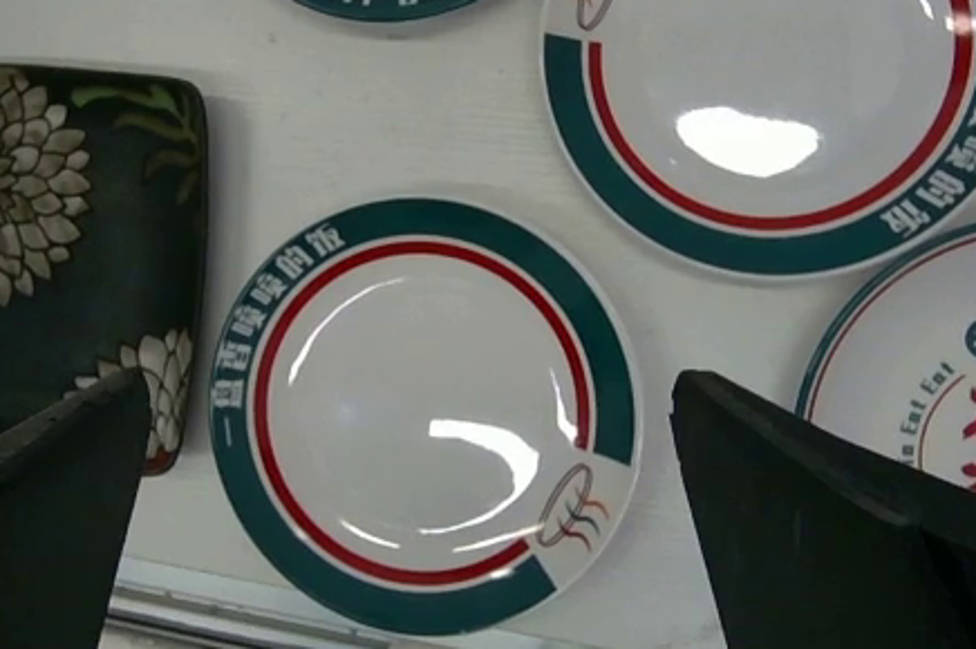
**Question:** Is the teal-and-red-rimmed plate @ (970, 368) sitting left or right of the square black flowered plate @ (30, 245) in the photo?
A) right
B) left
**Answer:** A)

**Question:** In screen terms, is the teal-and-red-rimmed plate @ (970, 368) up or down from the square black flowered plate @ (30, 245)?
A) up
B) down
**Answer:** B)

